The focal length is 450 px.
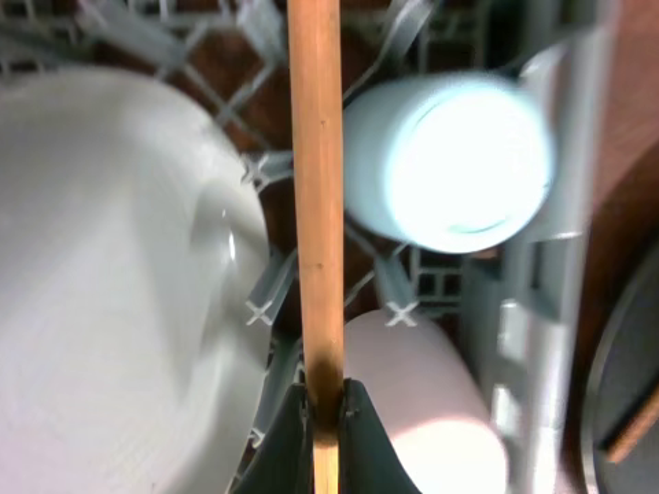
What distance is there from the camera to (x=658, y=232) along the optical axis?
24.6 cm

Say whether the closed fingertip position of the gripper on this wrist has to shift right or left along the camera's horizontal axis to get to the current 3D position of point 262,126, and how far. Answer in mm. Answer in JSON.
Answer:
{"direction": "left", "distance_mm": 34}

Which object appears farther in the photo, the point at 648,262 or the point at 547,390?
the point at 648,262

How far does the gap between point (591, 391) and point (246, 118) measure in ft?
0.83

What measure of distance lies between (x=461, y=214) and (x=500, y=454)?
0.310 ft

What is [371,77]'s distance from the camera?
218mm

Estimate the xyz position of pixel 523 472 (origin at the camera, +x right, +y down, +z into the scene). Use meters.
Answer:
(0.076, 0.088, 0.173)

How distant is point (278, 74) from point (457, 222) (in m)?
0.14

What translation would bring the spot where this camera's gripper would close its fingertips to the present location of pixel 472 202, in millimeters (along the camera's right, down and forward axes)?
(47, -48, 48)

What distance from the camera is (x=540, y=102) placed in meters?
0.15

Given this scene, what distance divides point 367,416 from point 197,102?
0.20 m

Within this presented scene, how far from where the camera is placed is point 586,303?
256 millimetres

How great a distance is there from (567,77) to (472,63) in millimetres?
88

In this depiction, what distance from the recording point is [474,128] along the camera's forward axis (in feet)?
0.45

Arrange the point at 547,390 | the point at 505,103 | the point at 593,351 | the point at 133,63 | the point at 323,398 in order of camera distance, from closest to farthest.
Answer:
the point at 323,398, the point at 505,103, the point at 547,390, the point at 133,63, the point at 593,351

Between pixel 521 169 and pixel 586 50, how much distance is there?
0.132ft

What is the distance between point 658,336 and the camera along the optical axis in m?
0.26

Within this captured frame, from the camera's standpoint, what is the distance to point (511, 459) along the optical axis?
184 mm

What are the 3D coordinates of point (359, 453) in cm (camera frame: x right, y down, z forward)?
(0.4, 3.0, 6.4)

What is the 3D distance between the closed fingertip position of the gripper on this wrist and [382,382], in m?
0.09

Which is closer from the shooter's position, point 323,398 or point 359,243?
point 323,398

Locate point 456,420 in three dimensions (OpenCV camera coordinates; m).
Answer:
(0.046, 0.063, 0.162)

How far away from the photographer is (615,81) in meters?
0.23

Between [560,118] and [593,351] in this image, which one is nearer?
[560,118]

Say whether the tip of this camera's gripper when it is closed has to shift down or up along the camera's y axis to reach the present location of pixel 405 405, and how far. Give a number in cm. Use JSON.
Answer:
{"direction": "down", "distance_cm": 2.5}

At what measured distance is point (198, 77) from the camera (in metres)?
0.23

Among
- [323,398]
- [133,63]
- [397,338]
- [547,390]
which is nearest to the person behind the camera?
[323,398]
